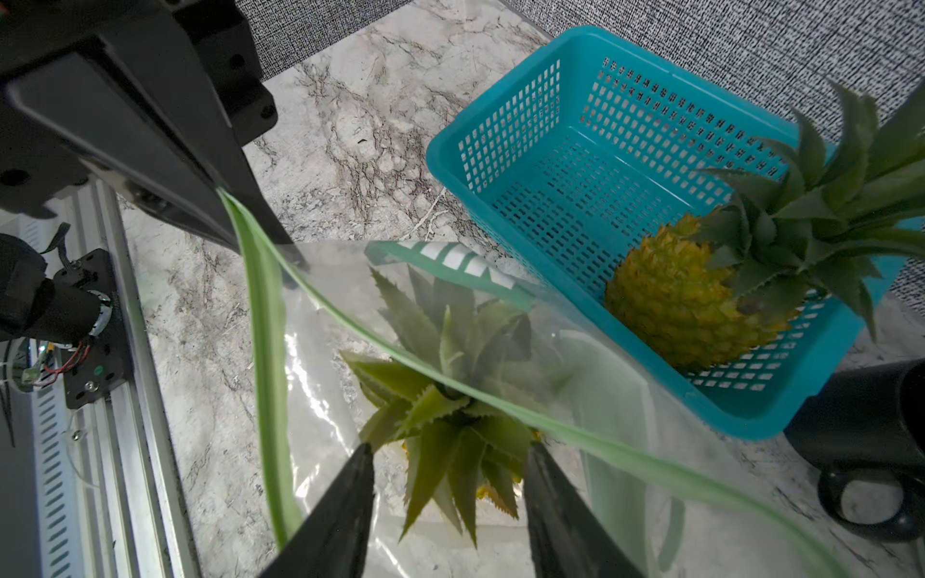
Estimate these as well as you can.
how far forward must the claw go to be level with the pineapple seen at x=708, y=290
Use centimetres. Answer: 12.9
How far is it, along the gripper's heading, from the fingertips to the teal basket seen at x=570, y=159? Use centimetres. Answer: 40.3
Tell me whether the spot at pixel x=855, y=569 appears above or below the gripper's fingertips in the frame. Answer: below
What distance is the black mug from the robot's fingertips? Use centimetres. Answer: 35.6
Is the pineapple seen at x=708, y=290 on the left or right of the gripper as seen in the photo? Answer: right
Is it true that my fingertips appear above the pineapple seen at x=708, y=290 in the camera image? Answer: no
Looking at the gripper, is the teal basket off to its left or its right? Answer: right
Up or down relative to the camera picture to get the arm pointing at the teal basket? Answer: up
